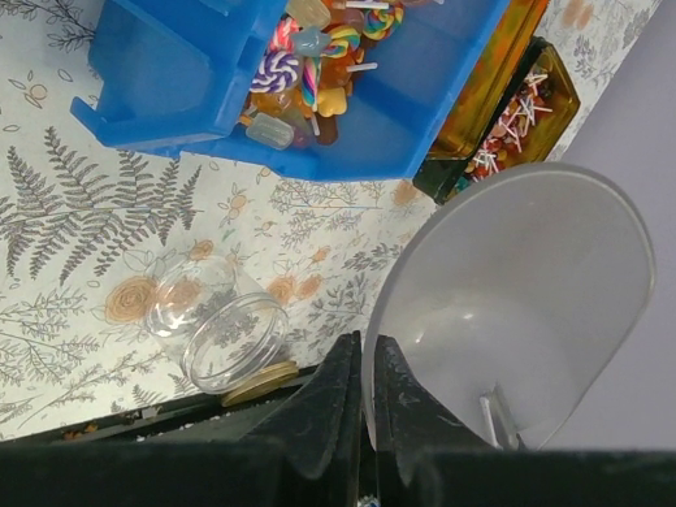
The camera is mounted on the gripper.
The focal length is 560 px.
Query: For the spot at [85, 307] and the spot at [308, 46], how much farther from the camera is the first, in cm?
Result: 8.3 centimeters
Query: depth from camera for the spot at [284, 211]
(Unit: cm)
Result: 45.0 centimeters
Query: So how far away from us is the spot at [489, 124] in this picture, in cm?
Result: 49.0 centimeters
